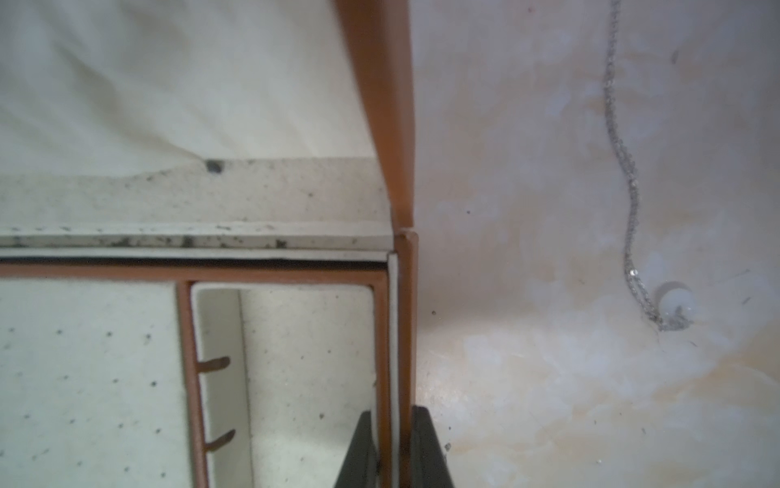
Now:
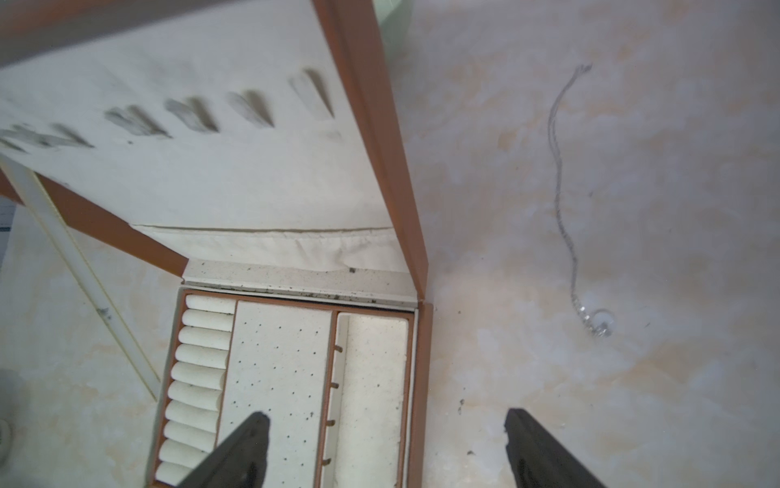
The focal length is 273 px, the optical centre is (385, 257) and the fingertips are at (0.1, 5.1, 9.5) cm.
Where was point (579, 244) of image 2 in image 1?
[641, 169]
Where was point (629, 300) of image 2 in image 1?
[718, 262]
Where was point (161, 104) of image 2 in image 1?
out of view
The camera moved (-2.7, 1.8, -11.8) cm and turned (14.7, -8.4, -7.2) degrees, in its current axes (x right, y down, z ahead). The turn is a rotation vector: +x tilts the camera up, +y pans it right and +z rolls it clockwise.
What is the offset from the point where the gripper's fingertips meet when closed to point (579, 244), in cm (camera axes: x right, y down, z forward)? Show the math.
Same point in image 1: (641, 169)
Lens distortion: small
Without the rotation = (641, 169) rotated by (-14.7, 8.4, 7.2) degrees = (723, 273)
Parallax in x = 723 − 579 = 144 px
Pixels from centre = 723 − 385 = 338 px
Depth = (focal length × move right − pixels from centre × move ahead) / parallax = (273 × (-2.7) − 338 × (-11.8)) / 144 = (-737.1 − (-3988.4)) / 144 = 3251.3 / 144 = 22.6 cm
Right of the camera = (x − centre x) × depth / focal length = (579 − 385) × 22.6 / 273 = 16.1 cm
Down from the camera = (y − centre y) × depth / focal length = (244 − 257) × 22.6 / 273 = -1.1 cm
From the fingertips = (right, down, depth) − fingertips = (16.1, -1.1, 22.6) − (0.1, 5.1, 9.5) = (16.0, -6.2, 13.1) cm
Would the fingertips close on that exact spot? no
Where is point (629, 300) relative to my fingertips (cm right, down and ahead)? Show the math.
Same point in image 1: (718, 262)
Lens distortion: small
Without the rotation = (718, 262) rotated by (-14.7, 8.4, 7.2) degrees = (862, 404)
Parallax in x = 862 − 629 = 233 px
Pixels from centre = 862 − 385 = 477 px
Depth = (focal length × move right − pixels from centre × move ahead) / parallax = (273 × (-2.7) − 477 × (-11.8)) / 233 = (-737.1 − (-5628.6)) / 233 = 4891.5 / 233 = 21.0 cm
Right of the camera ≈ 18.8 cm
Down from the camera ≈ 3.1 cm
From the fingertips = (right, down, depth) − fingertips = (18.8, 3.1, 21.0) − (0.1, 5.1, 9.5) = (18.7, -2.0, 11.5) cm
Would the fingertips close on that exact spot? no
